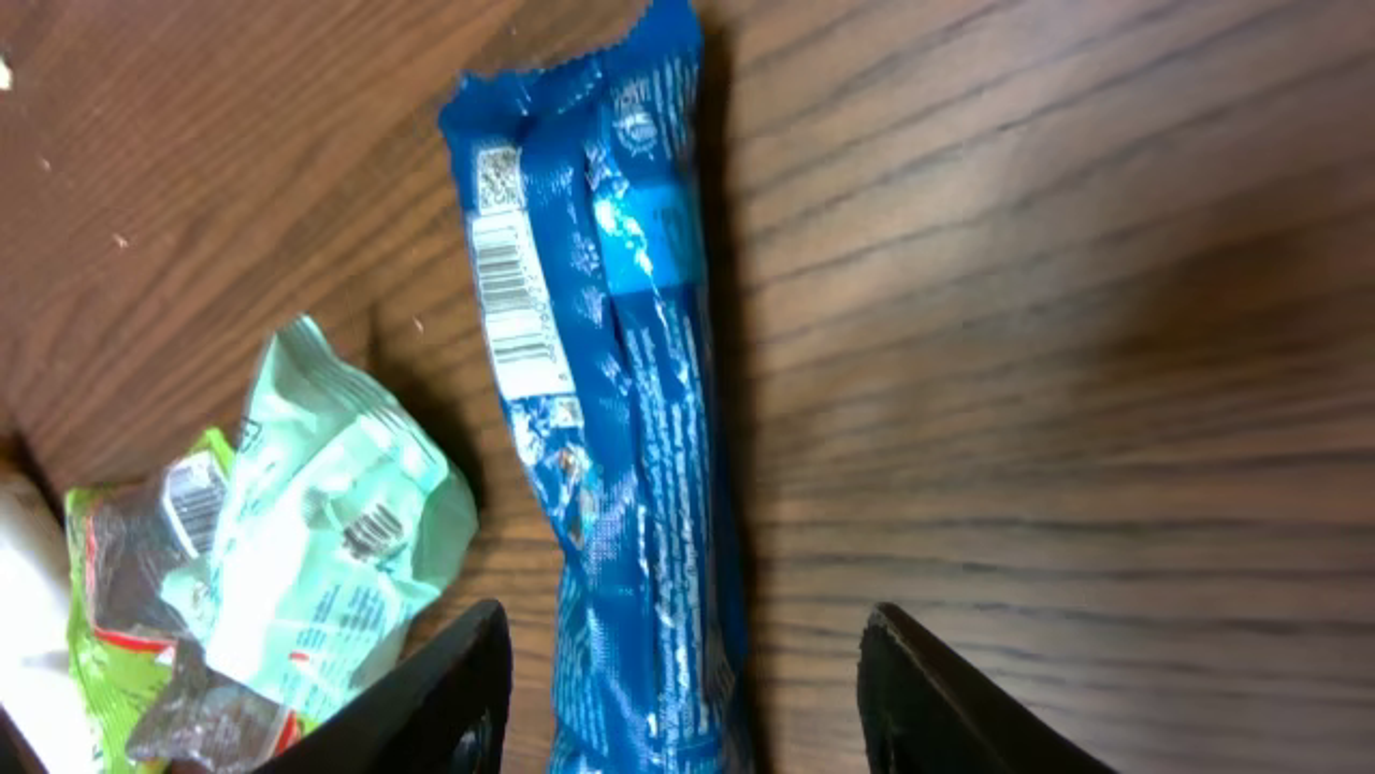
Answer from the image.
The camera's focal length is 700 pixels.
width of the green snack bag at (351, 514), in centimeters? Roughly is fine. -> The green snack bag at (351, 514) is approximately 6 centimeters in width.
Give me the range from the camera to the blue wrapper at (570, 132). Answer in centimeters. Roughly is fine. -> Looking through the camera, the blue wrapper at (570, 132) is about 12 centimeters away.
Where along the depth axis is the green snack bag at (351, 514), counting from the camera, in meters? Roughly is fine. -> From where the picture was taken, the green snack bag at (351, 514) is about 0.18 meters away.
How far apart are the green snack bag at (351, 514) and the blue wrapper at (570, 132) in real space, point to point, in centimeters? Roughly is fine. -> The Euclidean distance from the green snack bag at (351, 514) to the blue wrapper at (570, 132) measures 12 centimeters.
